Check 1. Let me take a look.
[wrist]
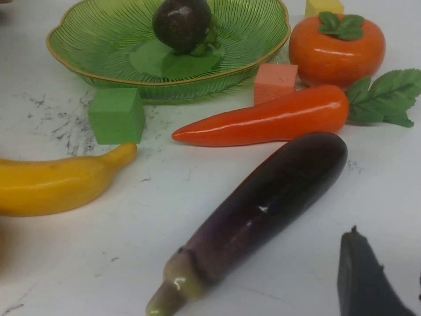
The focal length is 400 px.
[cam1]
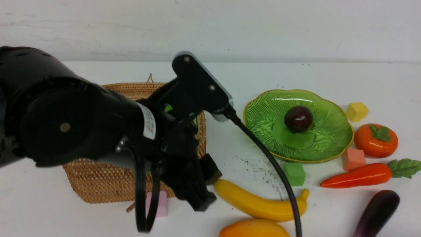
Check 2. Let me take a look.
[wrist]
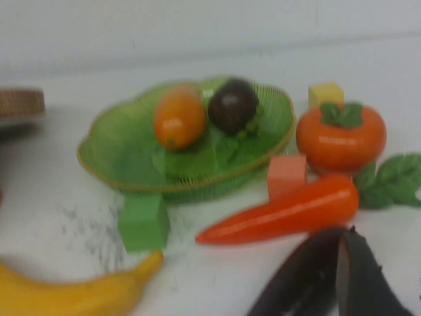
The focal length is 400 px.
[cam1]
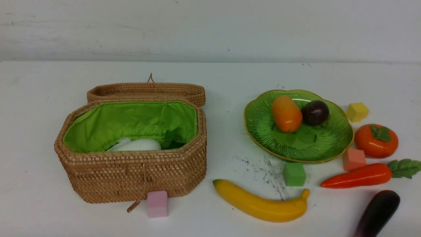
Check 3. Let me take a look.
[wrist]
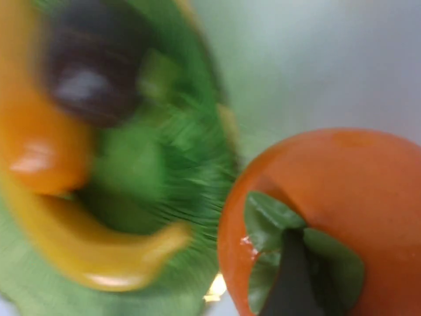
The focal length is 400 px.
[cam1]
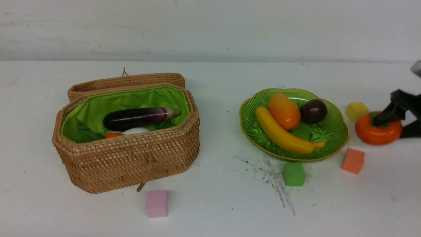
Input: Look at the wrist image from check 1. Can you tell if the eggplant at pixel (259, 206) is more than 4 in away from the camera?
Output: yep
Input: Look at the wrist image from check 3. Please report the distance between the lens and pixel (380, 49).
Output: about 7 in
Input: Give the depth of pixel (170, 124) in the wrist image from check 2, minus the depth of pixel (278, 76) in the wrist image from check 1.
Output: 5 in
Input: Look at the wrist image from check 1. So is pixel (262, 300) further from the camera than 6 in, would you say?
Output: yep
